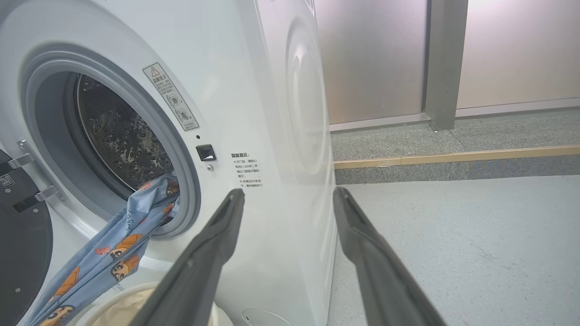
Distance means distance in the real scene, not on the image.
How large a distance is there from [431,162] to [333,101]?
560mm

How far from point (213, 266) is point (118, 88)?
0.993 feet

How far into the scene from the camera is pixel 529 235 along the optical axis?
0.597m

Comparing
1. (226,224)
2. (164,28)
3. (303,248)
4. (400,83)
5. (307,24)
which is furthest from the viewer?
(400,83)

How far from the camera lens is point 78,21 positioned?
247 mm

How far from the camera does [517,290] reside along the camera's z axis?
48.7cm

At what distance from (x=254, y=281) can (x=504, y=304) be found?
22.20 inches

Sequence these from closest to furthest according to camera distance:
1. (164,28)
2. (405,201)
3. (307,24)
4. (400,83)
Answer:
(164,28)
(307,24)
(405,201)
(400,83)

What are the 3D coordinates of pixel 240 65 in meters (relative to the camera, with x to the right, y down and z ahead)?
(-0.046, -0.093, 0.215)

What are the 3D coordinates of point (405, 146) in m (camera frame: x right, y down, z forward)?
(0.507, -0.065, 0.964)

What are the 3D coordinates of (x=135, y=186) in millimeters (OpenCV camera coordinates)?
(-365, 59, 524)

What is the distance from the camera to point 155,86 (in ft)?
0.876

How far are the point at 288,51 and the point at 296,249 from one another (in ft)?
0.937

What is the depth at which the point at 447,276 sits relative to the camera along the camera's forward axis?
0.557 metres

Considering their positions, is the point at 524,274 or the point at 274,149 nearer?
the point at 274,149

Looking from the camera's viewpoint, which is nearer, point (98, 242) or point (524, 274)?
point (98, 242)

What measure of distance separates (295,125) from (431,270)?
567 millimetres

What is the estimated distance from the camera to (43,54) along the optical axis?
284 mm

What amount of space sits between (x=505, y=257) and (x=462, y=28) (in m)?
0.836

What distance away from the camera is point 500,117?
1012 millimetres

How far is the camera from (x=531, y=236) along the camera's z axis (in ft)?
1.946

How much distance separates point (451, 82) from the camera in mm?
939
